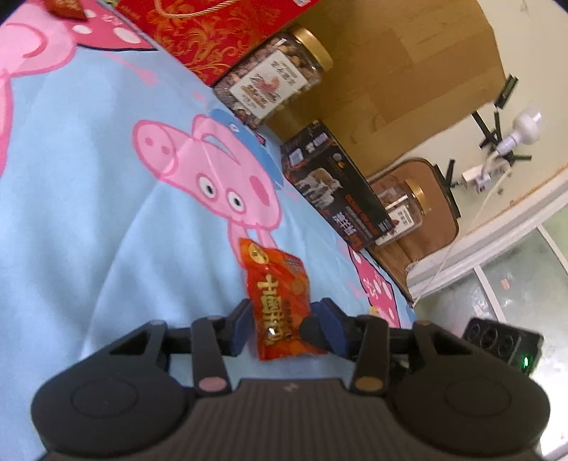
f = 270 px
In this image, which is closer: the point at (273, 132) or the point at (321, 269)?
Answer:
point at (321, 269)
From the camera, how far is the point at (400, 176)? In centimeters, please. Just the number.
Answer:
55.9
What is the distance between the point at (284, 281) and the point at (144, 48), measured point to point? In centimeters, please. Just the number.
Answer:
29.1
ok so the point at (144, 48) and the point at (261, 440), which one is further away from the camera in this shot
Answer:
point at (144, 48)
